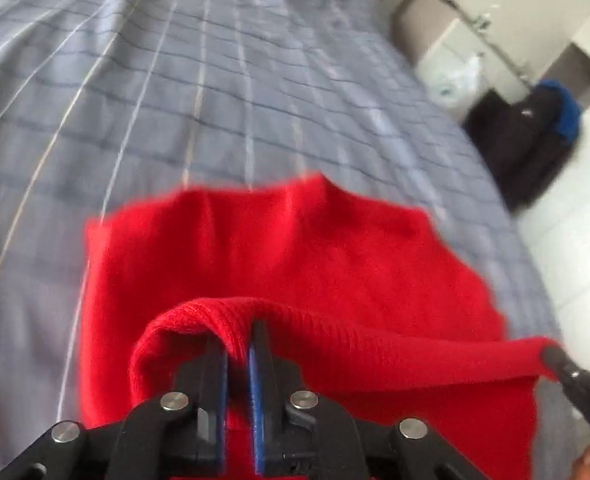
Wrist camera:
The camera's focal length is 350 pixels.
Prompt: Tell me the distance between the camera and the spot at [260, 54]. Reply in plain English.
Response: The depth of the spot at [260, 54] is 0.410 meters.

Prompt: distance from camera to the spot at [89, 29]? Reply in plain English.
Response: The camera sees the spot at [89, 29] at a depth of 0.266 meters.

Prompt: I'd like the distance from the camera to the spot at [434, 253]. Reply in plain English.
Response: The spot at [434, 253] sits 0.325 meters from the camera.

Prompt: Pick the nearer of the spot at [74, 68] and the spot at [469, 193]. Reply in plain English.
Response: When the spot at [74, 68] and the spot at [469, 193] are compared by distance to the camera, the closer is the spot at [74, 68].

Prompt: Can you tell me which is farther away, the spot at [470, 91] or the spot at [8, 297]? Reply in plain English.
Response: Measured from the camera, the farther of the spot at [470, 91] and the spot at [8, 297] is the spot at [470, 91].

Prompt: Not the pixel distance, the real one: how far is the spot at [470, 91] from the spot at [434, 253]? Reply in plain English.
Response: The spot at [470, 91] and the spot at [434, 253] are 1.458 meters apart.

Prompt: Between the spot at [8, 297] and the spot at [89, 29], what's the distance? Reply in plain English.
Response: Between the spot at [8, 297] and the spot at [89, 29], the distance is 0.289 meters.

